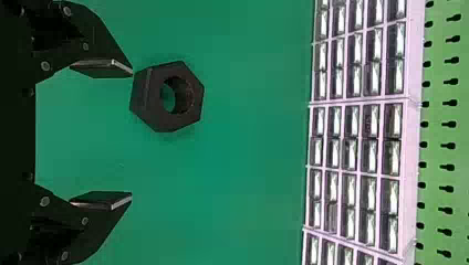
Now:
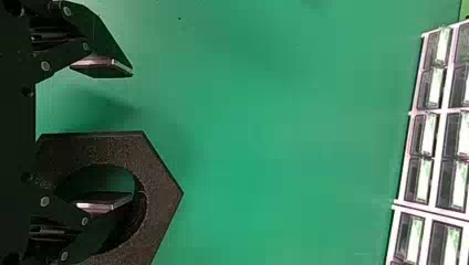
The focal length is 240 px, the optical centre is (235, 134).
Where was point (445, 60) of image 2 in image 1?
[327, 4]
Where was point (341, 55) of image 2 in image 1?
[261, 12]
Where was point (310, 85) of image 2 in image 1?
[245, 35]
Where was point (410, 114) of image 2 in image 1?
[312, 44]
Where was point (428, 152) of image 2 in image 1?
[323, 67]
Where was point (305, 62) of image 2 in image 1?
[240, 21]
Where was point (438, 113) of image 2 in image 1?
[327, 41]
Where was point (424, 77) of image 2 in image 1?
[317, 18]
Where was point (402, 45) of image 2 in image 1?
out of view
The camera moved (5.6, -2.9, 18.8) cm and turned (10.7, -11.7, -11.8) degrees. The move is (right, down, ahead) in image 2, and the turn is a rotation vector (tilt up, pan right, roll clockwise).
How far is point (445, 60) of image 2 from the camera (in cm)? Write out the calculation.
Match in image 1: (327, 4)
Lens distortion: small
Without the rotation = (327, 4) rotated by (-10.7, 11.7, 11.8) degrees = (401, 73)
Parallax in x = 401 - 445 = -44 px
Pixels from centre = 401 - 235 = 166 px
Depth = (focal length · move right - pixels from centre · move ahead) / parallax = (240 · 5.6 - 166 · 18.8) / (-44) = (1344 - 3120.8) / (-44) = -1776.8 / (-44) = 40.4 cm
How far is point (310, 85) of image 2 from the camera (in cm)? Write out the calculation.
Match in image 1: (245, 35)
Lens distortion: small
Without the rotation = (245, 35) rotated by (-10.7, 11.7, 11.8) degrees = (308, 90)
Parallax in y = 90 - 85 = 5 px, too small to triangulate
Depth by eye ≈ 29.2 cm
